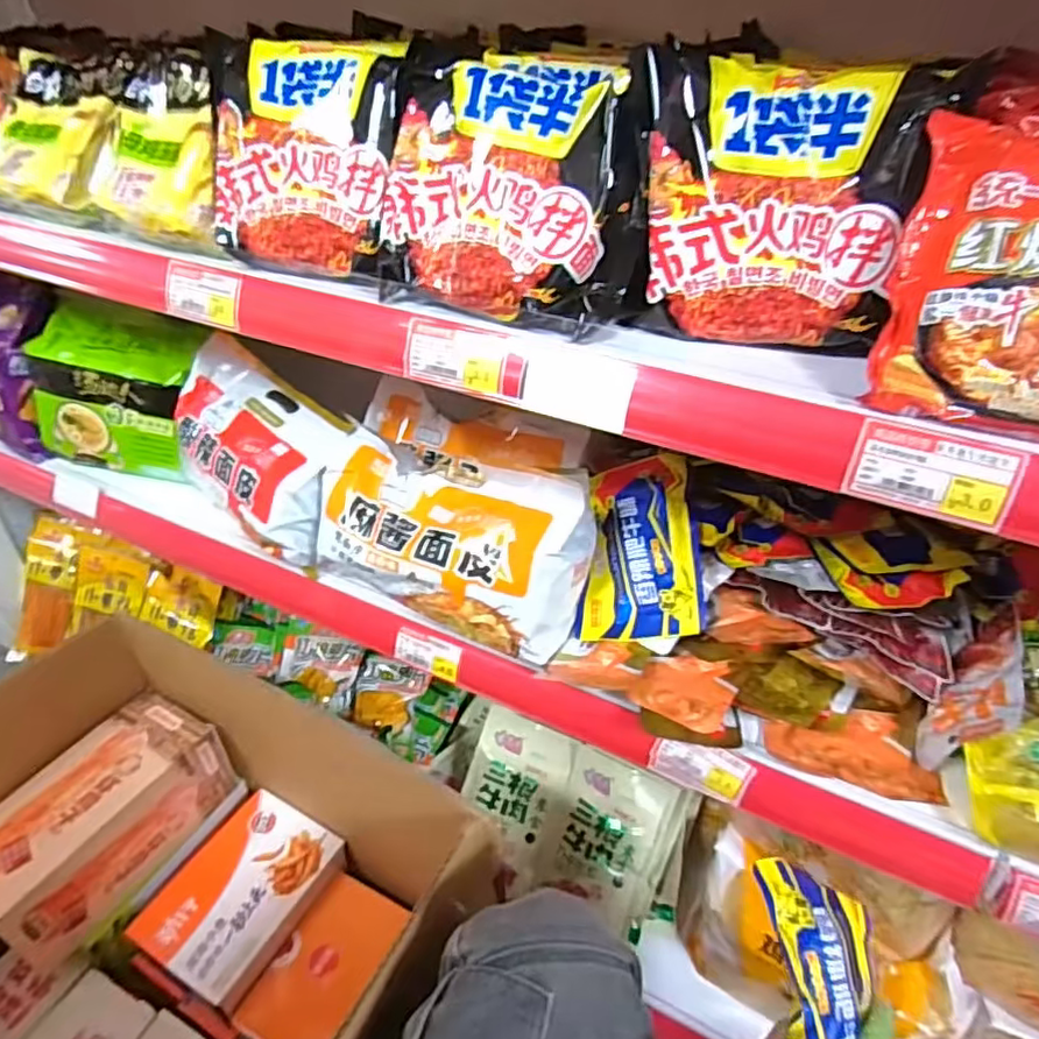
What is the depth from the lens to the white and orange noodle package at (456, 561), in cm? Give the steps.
Edge pixels: (319, 516), (587, 578)
Actual span across the line of sight ≈ 23.9 cm
Span in the image = √((587 - 319)² + (578 - 516)²) = 275 px
Focal length ≈ 680 px
Depth = focal length × actual span / span in the image = 680 × 23.9 / 275 = 59.1 cm
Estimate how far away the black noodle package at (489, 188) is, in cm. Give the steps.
Edge pixels: (504, 53), (504, 321)
Actual span across the line of sight ≈ 16.6 cm
Span in the image = 321 - 53 = 268 px
Depth = focal length × actual span / span in the image = 680 × 16.6 / 268 = 42.1 cm
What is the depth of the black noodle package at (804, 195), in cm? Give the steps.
Edge pixels: (651, 66), (962, 66)
Actual span across the line of sight ≈ 17.7 cm
Span in the image = 962 - 651 = 311 px
Depth = focal length × actual span / span in the image = 680 × 17.7 / 311 = 38.7 cm
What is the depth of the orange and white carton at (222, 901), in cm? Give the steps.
Edge pixels: (302, 813), (173, 977)
Actual span across the line of sight ≈ 21.9 cm
Span in the image = √((302 - 173)² + (977 - 813)²) = 209 px
Depth = focal length × actual span / span in the image = 680 × 21.9 / 209 = 71.3 cm
